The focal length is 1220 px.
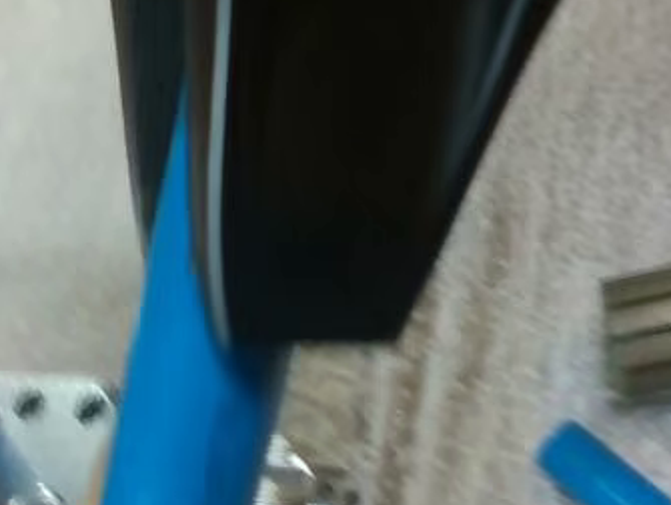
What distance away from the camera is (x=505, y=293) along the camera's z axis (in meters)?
0.42

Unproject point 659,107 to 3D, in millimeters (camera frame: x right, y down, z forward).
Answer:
(116, -52, 451)

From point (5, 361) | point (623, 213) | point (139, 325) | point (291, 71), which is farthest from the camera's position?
point (5, 361)

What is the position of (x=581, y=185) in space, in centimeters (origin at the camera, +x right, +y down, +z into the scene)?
(8.7, -2.3, 44.0)

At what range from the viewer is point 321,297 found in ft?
0.41

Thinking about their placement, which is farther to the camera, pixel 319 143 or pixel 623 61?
pixel 623 61

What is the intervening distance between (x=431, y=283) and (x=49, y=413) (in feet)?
0.47

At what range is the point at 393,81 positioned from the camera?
11.3cm

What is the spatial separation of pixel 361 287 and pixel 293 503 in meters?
0.26

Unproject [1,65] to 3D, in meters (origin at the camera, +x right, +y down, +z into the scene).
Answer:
(-0.154, -0.086, 0.568)

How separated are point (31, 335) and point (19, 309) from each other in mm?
15

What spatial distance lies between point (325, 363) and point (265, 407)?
0.948 ft

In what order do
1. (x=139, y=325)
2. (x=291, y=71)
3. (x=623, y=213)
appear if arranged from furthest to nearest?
(x=623, y=213), (x=139, y=325), (x=291, y=71)

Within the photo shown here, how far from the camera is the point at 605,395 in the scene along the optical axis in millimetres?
390

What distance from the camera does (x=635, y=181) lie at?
1.428 feet

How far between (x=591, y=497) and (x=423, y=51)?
0.27m

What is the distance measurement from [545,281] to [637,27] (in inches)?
4.60

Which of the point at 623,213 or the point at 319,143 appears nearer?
the point at 319,143

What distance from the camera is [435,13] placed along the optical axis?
0.11 meters

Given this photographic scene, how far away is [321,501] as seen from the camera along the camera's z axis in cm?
38.2

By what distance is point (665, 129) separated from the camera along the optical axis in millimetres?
444

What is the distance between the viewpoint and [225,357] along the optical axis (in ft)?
0.43

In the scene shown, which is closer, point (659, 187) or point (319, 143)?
point (319, 143)
